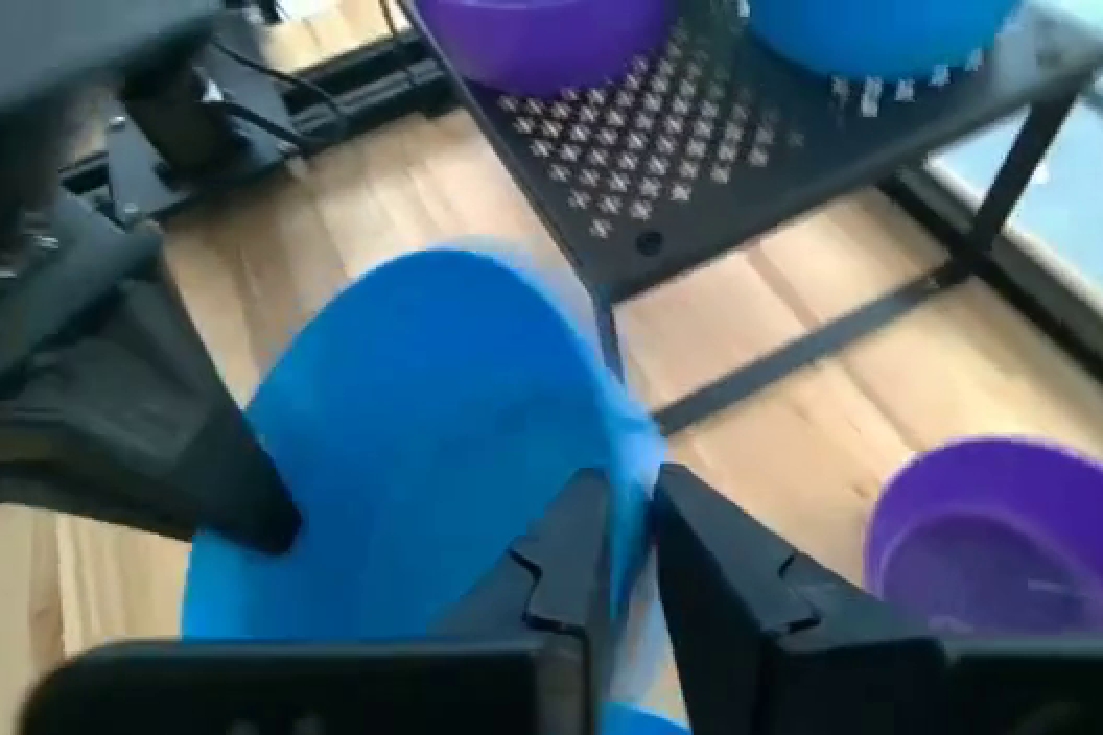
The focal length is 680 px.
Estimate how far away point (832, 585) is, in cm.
6.8
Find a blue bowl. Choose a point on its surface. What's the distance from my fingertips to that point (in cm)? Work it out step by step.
Where the fingertips would meet: at (637, 495), depth ≈ 10.9 cm
Blue bowl: at (845, 38), depth ≈ 23.4 cm
Ahead = object depth - fingertip depth = 23.4 - 10.9 = 12.5 cm
Right of the fingertips ≈ 8.4 cm
Down from the fingertips ≈ -13.7 cm
Distance = √(ahead² + right² + down²) = √(12.5² + 8.4² + (-13.7)²) = 20.4 cm
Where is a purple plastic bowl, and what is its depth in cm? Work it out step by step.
Pixel: (533, 49)
Edges: (439, 48), (656, 48)
Span in the image = 656 - 439 = 217 px
Real span ≈ 8.5 cm
Depth = focal length × real span / span in the image = 680 × 8.5 / 217 = 26.6 cm
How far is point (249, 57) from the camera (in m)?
0.477
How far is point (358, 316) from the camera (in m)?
0.169
